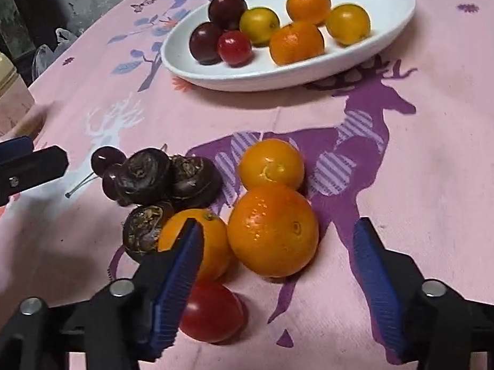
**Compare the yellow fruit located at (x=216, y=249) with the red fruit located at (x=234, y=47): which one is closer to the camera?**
The yellow fruit.

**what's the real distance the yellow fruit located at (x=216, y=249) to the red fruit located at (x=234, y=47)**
Roughly 190 mm.

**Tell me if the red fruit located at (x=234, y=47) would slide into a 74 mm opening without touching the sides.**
Yep.

